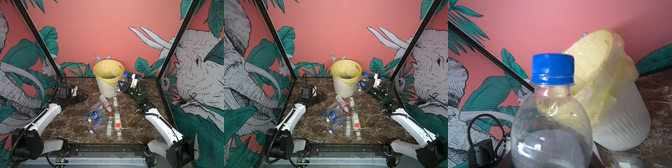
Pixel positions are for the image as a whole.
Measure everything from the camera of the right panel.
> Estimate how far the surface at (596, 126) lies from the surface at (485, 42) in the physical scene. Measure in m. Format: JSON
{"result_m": 0.810}
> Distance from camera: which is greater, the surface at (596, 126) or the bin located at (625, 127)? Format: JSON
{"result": "bin located at (625, 127)"}
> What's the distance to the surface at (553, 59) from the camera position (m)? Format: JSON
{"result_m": 0.069}
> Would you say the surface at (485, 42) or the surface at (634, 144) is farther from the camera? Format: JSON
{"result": "surface at (485, 42)"}
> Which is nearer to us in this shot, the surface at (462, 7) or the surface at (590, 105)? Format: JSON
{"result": "surface at (590, 105)"}
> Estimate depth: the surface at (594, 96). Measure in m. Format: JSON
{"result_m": 0.183}
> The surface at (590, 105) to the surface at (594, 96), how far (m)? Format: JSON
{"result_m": 0.022}
